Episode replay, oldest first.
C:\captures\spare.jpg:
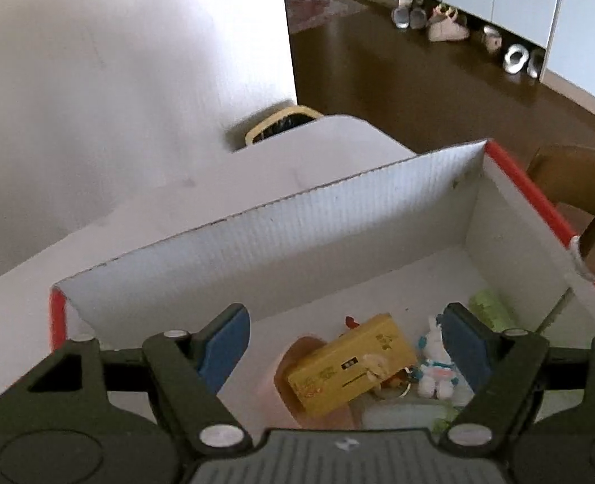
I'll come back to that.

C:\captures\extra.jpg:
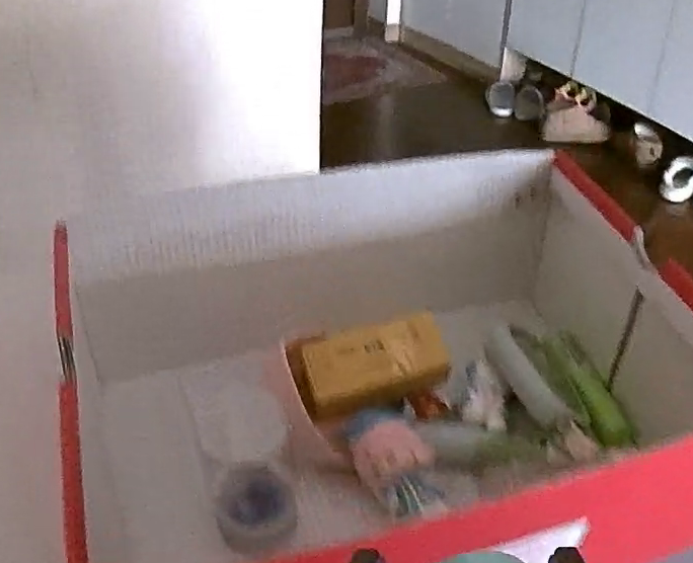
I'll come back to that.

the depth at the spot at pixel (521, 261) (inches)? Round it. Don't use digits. Eighteen inches
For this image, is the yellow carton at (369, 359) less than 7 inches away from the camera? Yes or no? No
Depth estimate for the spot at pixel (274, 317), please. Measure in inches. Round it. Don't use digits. Seventeen inches
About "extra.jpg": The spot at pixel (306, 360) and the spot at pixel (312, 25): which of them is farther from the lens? The spot at pixel (312, 25)
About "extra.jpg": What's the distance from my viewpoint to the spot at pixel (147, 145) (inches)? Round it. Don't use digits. Forty-eight inches
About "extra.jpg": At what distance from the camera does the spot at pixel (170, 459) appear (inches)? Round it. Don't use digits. Fifteen inches
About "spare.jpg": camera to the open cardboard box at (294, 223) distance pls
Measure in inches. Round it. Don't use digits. Nine inches
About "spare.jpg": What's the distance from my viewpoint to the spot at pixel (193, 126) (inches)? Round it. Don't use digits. Forty-four inches
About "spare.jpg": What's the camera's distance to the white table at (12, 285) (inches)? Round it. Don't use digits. Fourteen inches
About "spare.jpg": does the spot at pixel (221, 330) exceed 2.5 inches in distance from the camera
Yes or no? Yes
